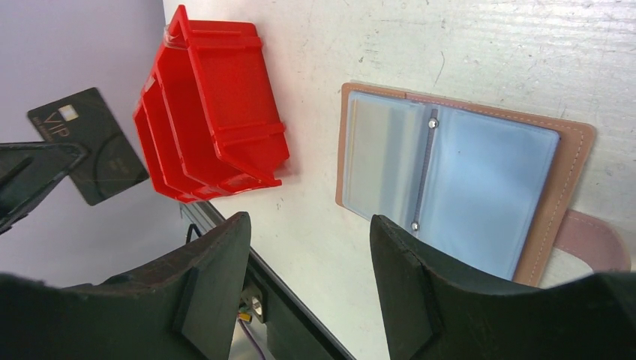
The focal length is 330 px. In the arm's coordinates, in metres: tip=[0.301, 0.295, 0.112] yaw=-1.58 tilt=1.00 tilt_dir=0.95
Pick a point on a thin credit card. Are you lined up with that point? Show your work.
Thin credit card: at (76, 119)
Going straight down, the gripper lands at: (431, 174)
Offset right in the picture ≈ -0.225 m
Offset up in the picture ≈ 0.022 m
Picture right, in the arm's axes = (cos(yaw), sin(yaw)) = (cos(-1.58), sin(-1.58)) = (-0.009, -1.000)
Picture up, in the arm's axes = (-sin(yaw), cos(yaw)) = (1.000, -0.009)
Move = offset right × picture right + offset up × picture up = -0.225 × (-0.009, -1.000) + 0.022 × (1.000, -0.009) = (0.024, 0.225) m
Goal = tip + move = (0.301, 0.295) + (0.024, 0.225) = (0.325, 0.520) m
Length of the move = √(0.024² + 0.225²) = 0.226 m
Lined up (within 0.02 m)? 0.226 ≥ 0.02, so no
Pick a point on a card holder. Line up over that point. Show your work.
Card holder: at (451, 176)
Going straight down, the gripper lands at: (431, 174)
Offset right in the picture ≈ 0.013 m
Offset up in the picture ≈ 0.002 m
Picture right, in the arm's axes = (cos(yaw), sin(yaw)) = (cos(-1.58), sin(-1.58)) = (-0.009, -1.000)
Picture up, in the arm's axes = (-sin(yaw), cos(yaw)) = (1.000, -0.009)
Move = offset right × picture right + offset up × picture up = 0.013 × (-0.009, -1.000) + 0.002 × (1.000, -0.009) = (0.002, -0.013) m
Goal = tip + move = (0.301, 0.295) + (0.002, -0.013) = (0.303, 0.282) m
Length of the move = √(0.002² + (-0.013)²) = 0.013 m
Lined up before the move (within 0.02 m)? 0.013 < 0.02, so yes
